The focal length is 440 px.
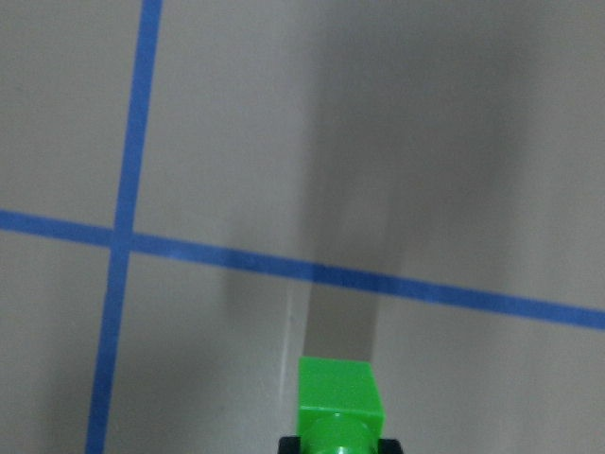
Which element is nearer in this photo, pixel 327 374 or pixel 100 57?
pixel 327 374

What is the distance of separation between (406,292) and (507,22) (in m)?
0.14

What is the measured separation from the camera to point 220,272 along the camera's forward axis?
8.91 inches

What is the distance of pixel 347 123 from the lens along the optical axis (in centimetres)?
22.1

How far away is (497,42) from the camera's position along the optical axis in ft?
0.72

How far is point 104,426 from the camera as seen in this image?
0.23 meters

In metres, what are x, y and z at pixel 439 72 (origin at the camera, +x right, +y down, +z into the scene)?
(0.068, -0.077, 0.219)

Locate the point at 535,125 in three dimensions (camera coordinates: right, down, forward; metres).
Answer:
(0.117, -0.051, 0.221)

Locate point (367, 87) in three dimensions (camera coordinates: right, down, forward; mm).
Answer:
(32, -69, 220)

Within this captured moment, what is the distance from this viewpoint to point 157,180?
0.733 ft

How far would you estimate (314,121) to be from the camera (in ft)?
0.73

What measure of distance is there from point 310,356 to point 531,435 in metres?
0.12

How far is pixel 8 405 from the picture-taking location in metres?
0.23

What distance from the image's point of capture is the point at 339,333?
0.748 feet

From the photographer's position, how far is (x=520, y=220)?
224 mm

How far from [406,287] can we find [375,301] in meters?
0.02

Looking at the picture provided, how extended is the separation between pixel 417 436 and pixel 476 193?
0.13 m

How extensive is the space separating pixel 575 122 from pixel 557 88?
0.064 ft

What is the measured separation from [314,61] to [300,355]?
0.15m

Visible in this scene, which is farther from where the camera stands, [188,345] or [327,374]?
[188,345]

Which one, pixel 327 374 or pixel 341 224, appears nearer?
pixel 327 374
